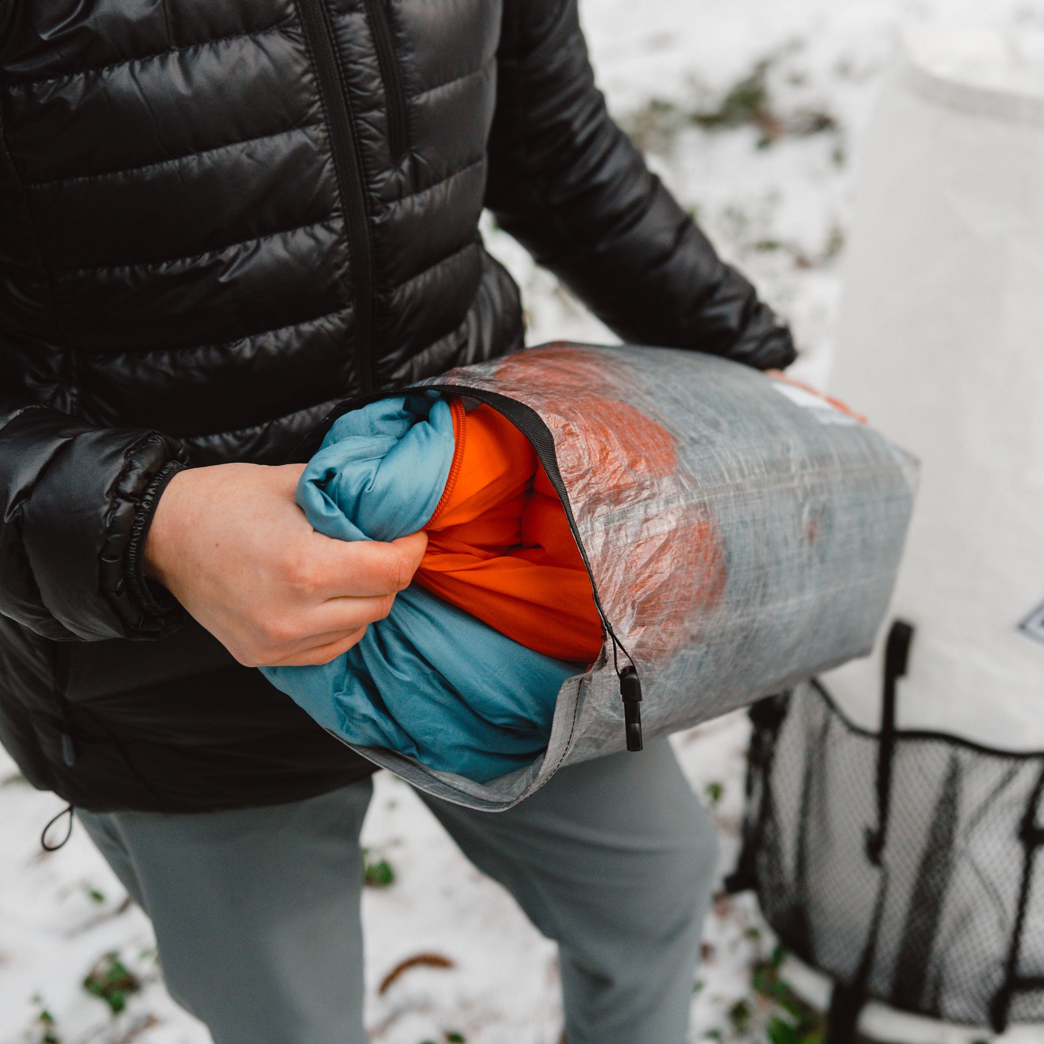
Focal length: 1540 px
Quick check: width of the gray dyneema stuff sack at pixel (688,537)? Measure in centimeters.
Approximately 24.8 centimeters
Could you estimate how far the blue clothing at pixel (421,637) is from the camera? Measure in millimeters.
Approximately 798 millimeters
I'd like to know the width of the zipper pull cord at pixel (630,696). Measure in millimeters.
Approximately 10 millimeters
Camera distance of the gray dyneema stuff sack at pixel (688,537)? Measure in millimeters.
Approximately 813 millimeters
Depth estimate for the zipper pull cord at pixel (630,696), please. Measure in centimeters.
Approximately 76.5 centimeters
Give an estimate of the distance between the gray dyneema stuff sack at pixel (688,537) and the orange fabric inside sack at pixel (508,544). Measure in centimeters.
Approximately 9.8 centimeters
